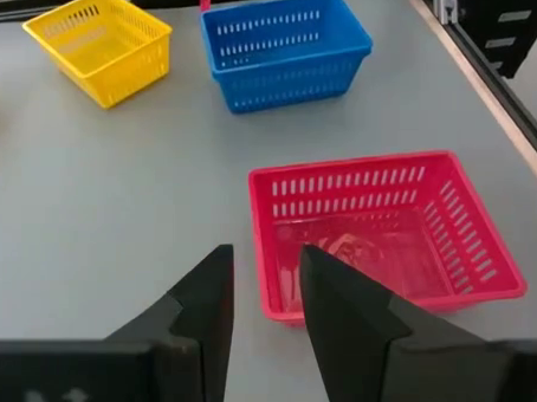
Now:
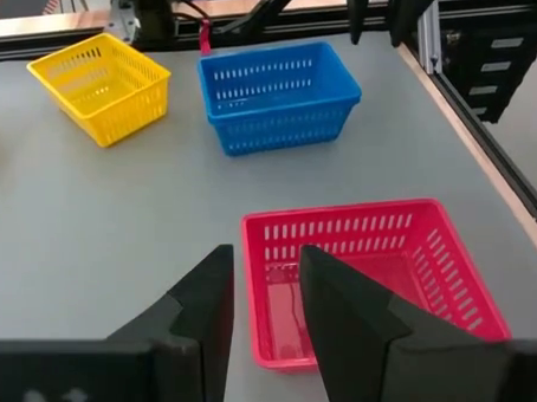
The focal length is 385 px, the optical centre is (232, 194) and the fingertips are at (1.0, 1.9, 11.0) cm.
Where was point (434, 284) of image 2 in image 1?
[446, 238]
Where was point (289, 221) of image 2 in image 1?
[297, 176]
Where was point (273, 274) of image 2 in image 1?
[282, 231]
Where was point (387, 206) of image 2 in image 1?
[399, 159]
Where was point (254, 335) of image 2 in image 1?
[263, 288]
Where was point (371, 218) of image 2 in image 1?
[382, 171]
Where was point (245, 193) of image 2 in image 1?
[252, 150]
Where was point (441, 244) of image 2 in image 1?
[455, 196]
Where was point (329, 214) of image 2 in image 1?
[338, 168]
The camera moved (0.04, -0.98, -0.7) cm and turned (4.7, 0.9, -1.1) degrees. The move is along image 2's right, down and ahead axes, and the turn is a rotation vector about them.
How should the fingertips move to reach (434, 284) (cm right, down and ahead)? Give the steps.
Match in image 1: (446, 238)
Lens distortion: small, but the shift is too small to rely on once the turn is undone
Estimated depth ≈ 28.3 cm
Right of the camera ≈ 15.0 cm
Down from the camera ≈ 6.7 cm
From the fingertips = (right, down, depth) − fingertips = (15.0, 6.7, 28.3) − (1.0, 1.9, 11.0) = (14.0, 4.8, 17.3) cm
Between the fingers? no
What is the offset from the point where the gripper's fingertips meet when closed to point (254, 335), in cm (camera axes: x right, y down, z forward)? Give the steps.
Match in image 1: (263, 288)
Lens distortion: small, but the shift is too small to rely on once the turn is undone
Estimated depth ≈ 23.5 cm
Right of the camera = (x − centre x) × depth / focal length = (254 − 232) × 23.5 / 385 = 1.3 cm
Down from the camera = (y − centre y) × depth / focal length = (335 − 194) × 23.5 / 385 = 8.6 cm
From the fingertips = (right, down, depth) − fingertips = (1.3, 8.6, 23.5) − (1.0, 1.9, 11.0) = (0.3, 6.7, 12.5) cm
Between the fingers? no
